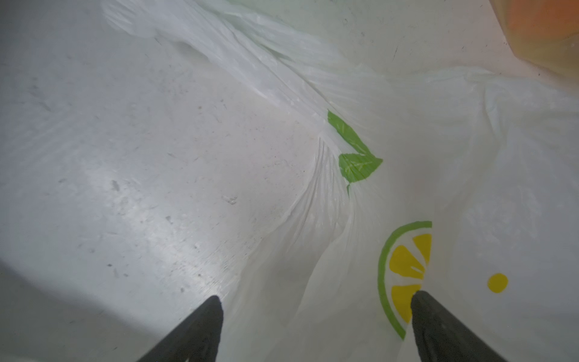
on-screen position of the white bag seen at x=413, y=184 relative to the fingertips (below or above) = Above.
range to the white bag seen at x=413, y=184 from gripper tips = 12 cm.
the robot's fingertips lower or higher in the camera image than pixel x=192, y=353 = Higher.
